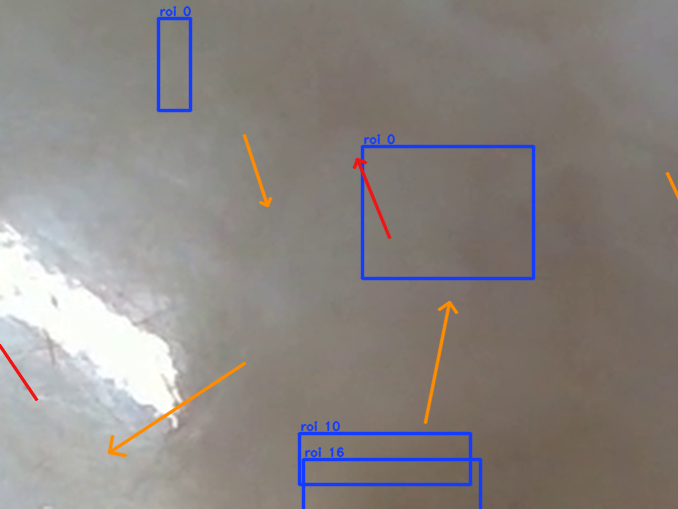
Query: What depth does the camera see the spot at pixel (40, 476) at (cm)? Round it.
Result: 9
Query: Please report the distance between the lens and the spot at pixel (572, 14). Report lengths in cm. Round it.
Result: 7
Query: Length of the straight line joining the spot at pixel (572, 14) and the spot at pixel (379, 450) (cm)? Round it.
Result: 4
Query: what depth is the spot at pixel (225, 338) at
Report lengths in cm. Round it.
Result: 8
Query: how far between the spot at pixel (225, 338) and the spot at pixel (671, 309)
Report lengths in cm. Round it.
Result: 4
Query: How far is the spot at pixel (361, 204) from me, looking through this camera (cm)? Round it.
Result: 8
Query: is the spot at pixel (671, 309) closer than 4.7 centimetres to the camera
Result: no
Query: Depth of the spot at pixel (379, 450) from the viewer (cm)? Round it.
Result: 9
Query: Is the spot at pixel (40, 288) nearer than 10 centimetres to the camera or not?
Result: yes
